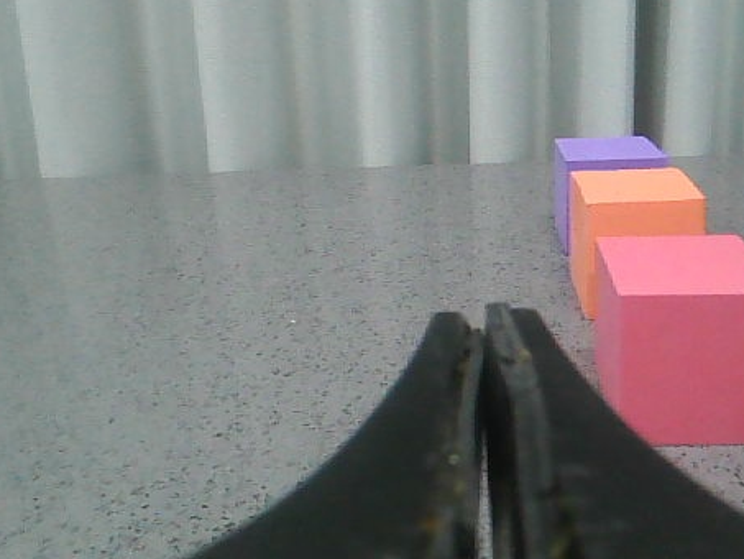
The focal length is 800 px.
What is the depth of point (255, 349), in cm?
38.4
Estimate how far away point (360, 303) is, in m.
0.43
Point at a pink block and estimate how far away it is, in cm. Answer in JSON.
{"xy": [693, 323], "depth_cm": 28.8}
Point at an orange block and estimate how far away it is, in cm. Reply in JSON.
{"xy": [652, 201], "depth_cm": 39.0}
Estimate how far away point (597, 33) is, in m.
0.70
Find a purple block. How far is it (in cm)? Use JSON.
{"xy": [572, 152], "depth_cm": 49.9}
